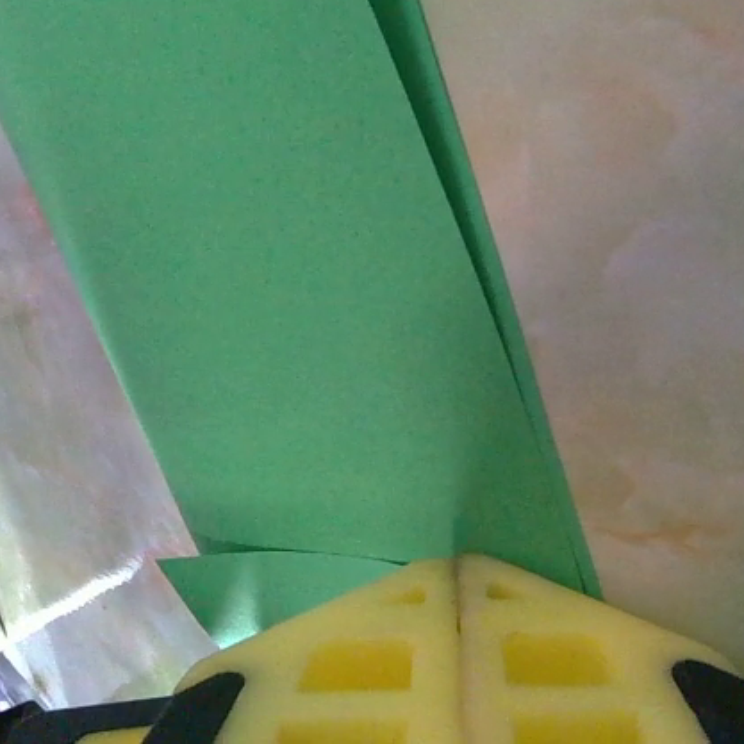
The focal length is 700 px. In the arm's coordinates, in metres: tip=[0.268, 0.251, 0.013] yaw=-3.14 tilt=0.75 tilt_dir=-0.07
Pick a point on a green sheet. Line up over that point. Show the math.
Green sheet: at (231, 159)
Spot straight below the gripper: (463, 583)
Offset right in the image ≈ -0.038 m
Offset up in the image ≈ 0.054 m
Image right, in the arm's axes = (cos(yaw), sin(yaw)) = (cos(-3.14), sin(-3.14)) = (-1.000, -0.002)
Image up, in the arm's axes = (-sin(yaw), cos(yaw)) = (0.002, -1.000)
Move = offset right * image right + offset up * image up = -0.038 * (-1.000, -0.002) + 0.054 * (0.002, -1.000) = (0.038, -0.054) m
Target = tip + move = (0.268, 0.251) + (0.038, -0.054) = (0.306, 0.197) m
Length of the move = sqrt(0.038^2 + (-0.054)^2) = 0.066 m
Lined up already (within 0.02 m)? 0.066 >= 0.02, so no
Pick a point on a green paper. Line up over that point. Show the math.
Green paper: at (238, 593)
Spot straight below the gripper: (463, 583)
Offset right in the image ≈ -0.060 m
Offset up in the image ≈ -0.037 m
Image right, in the arm's axes = (cos(yaw), sin(yaw)) = (cos(-3.14), sin(-3.14)) = (-1.000, -0.002)
Image up, in the arm's axes = (-sin(yaw), cos(yaw)) = (0.002, -1.000)
Move = offset right * image right + offset up * image up = -0.060 * (-1.000, -0.002) + (-0.037) * (0.002, -1.000) = (0.060, 0.037) m
Target = tip + move = (0.268, 0.251) + (0.060, 0.037) = (0.328, 0.288) m
Length of the move = sqrt(0.060^2 + 0.037^2) = 0.070 m
Lined up already (within 0.02 m)? 0.070 >= 0.02, so no
